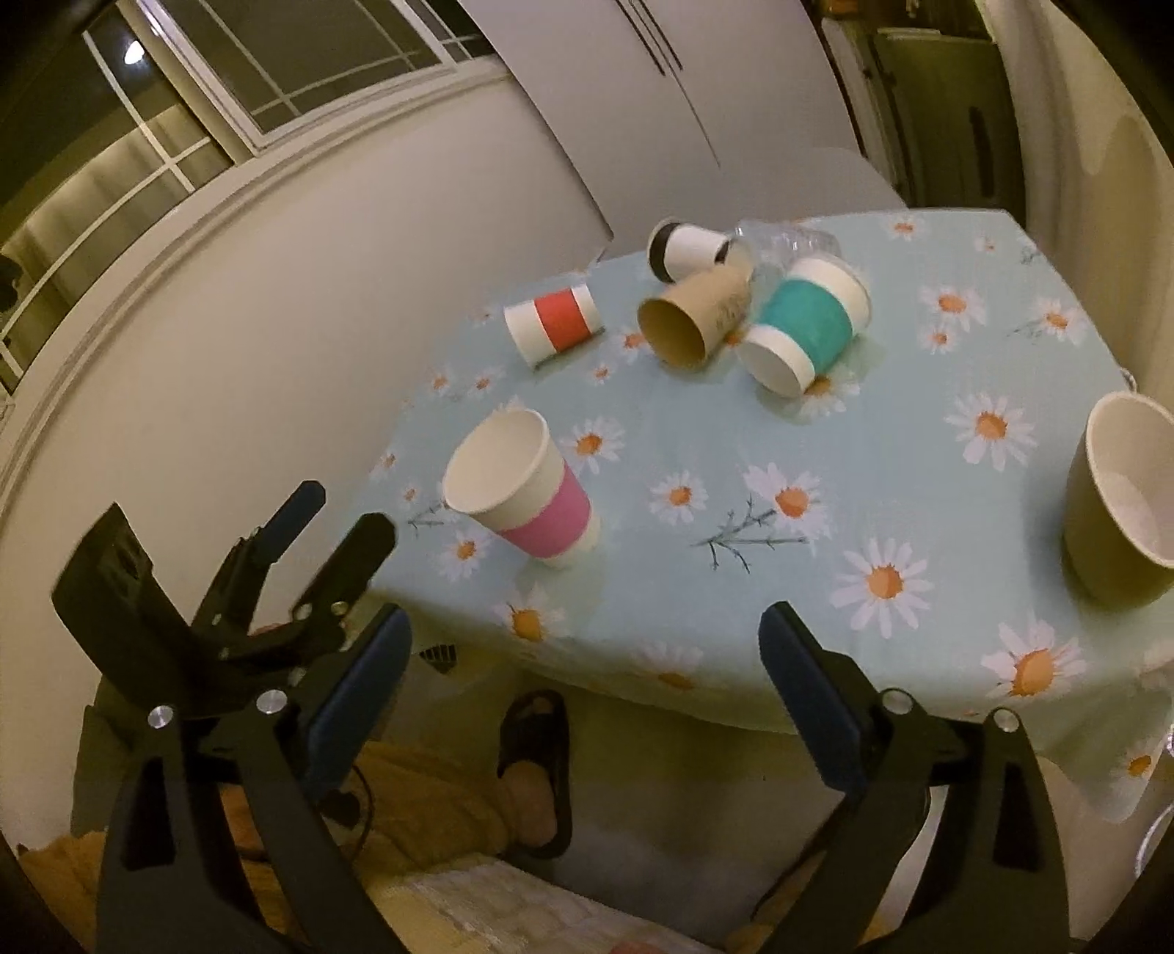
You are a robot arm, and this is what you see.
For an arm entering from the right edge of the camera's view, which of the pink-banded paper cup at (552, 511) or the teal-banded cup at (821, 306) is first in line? The teal-banded cup.
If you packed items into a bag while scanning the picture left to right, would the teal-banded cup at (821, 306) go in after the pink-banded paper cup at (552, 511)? Yes.
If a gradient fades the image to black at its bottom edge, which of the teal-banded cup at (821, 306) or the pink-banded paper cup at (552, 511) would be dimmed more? The pink-banded paper cup.
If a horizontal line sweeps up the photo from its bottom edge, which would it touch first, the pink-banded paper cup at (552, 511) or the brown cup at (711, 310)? The pink-banded paper cup.
